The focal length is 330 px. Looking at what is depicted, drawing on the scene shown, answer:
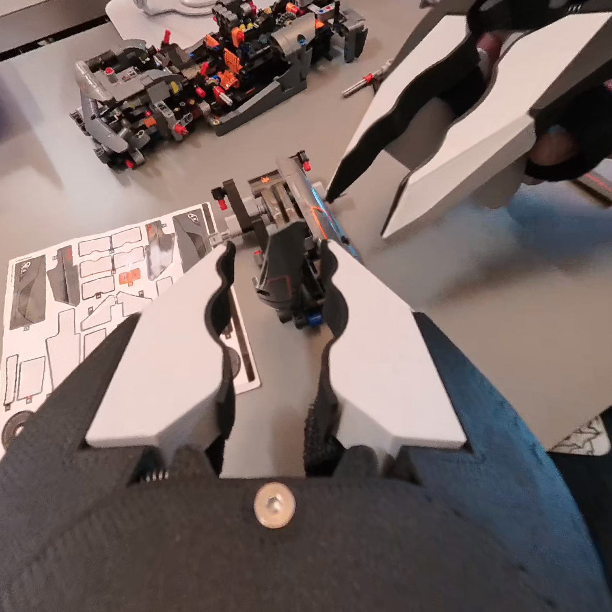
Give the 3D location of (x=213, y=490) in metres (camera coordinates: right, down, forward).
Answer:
(-0.015, 0.028, 0.052)

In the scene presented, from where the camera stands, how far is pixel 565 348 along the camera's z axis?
209 millimetres

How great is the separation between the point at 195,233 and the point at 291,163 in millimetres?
89

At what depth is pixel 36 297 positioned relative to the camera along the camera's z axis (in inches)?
8.63

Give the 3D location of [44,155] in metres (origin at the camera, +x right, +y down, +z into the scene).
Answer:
(-0.243, -0.140, 0.270)

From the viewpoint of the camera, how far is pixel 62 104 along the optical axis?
0.973 ft

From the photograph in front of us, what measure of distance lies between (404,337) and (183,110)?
0.909 ft

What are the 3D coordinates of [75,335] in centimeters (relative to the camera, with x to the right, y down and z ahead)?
(-15.6, 1.9, 20.9)

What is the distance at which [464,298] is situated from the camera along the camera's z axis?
22.0 cm

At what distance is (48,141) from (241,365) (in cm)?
29.0

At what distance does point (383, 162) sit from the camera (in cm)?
26.2

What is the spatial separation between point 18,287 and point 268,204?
19.5 cm

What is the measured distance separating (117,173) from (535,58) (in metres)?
0.286

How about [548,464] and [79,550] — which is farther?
[548,464]

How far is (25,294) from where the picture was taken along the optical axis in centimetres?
22.0

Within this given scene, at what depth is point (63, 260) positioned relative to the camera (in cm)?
22.9

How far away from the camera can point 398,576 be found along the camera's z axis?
47mm

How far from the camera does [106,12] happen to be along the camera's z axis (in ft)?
1.154

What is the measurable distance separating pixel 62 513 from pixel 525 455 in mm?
79
